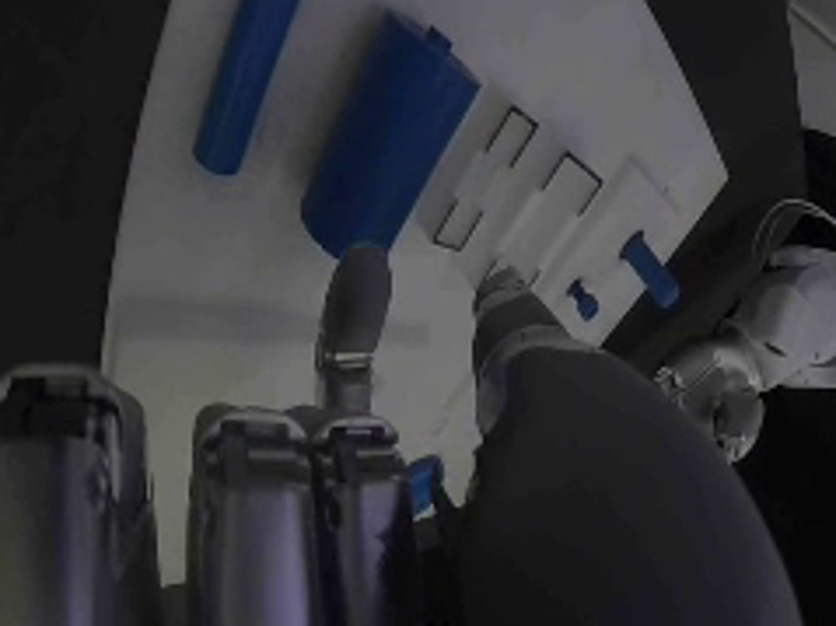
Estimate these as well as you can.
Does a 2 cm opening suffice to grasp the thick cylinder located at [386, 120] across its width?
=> No
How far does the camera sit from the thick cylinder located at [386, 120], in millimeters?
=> 125
